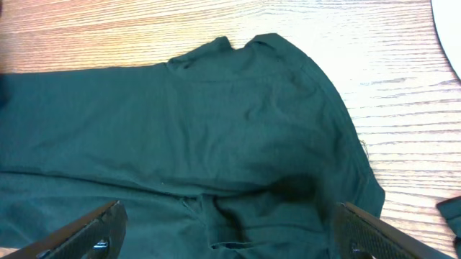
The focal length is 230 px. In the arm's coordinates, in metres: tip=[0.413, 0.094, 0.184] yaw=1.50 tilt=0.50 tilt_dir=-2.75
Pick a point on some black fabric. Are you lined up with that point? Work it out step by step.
Black fabric: pixel (209, 136)
Going straight down, the gripper lands at: (266, 160)
Error right in the image: about -0.073 m
Error up in the image: about 0.028 m
Image right, in the arm's axes = (cos(yaw), sin(yaw)) = (cos(1.50), sin(1.50)) = (0.071, 0.997)
Image up, in the arm's axes = (-sin(yaw), cos(yaw)) = (-0.997, 0.071)
Move = error right * image right + error up * image up = -0.073 * (0.071, 0.997) + 0.028 * (-0.997, 0.071) = (-0.033, -0.071) m
Goal = tip + move = (0.413, 0.094) + (-0.033, -0.071) = (0.380, 0.023) m
Length of the move = sqrt((-0.033)^2 + (-0.071)^2) = 0.078 m
Lined up (within 0.02 m)? 0.078 >= 0.02, so no
